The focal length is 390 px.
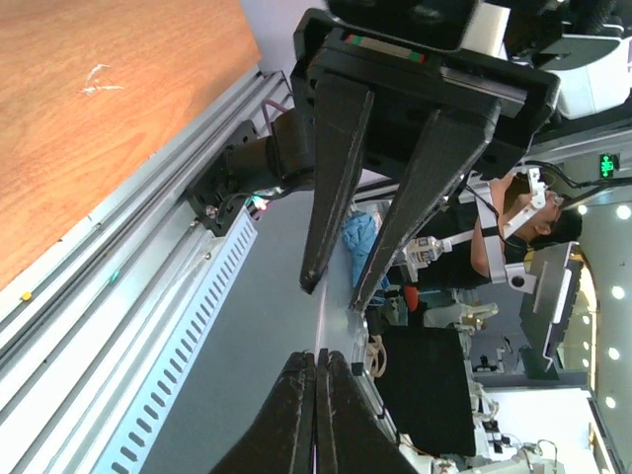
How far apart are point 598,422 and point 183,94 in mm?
3706

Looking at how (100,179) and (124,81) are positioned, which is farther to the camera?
(124,81)

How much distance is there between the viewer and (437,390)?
1454mm

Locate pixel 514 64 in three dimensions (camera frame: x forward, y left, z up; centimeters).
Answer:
(13.6, -7.2, 6.0)

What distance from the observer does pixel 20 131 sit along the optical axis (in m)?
0.26

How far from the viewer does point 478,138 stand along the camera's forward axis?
131mm

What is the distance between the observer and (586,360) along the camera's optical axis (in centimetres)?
323.8

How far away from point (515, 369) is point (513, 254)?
2980 mm

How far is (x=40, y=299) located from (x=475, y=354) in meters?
3.74

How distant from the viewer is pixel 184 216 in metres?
0.40

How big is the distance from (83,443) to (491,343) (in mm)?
3701

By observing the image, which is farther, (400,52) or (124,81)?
(124,81)

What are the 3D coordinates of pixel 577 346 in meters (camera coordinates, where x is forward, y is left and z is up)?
(3.290, -2.273, -0.963)

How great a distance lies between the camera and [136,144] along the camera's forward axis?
1.171 ft

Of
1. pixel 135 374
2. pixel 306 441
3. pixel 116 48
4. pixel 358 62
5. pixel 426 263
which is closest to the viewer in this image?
pixel 306 441

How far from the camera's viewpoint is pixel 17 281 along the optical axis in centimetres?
24.7

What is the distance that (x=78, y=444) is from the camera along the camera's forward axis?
25.9 cm

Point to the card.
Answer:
[318,327]
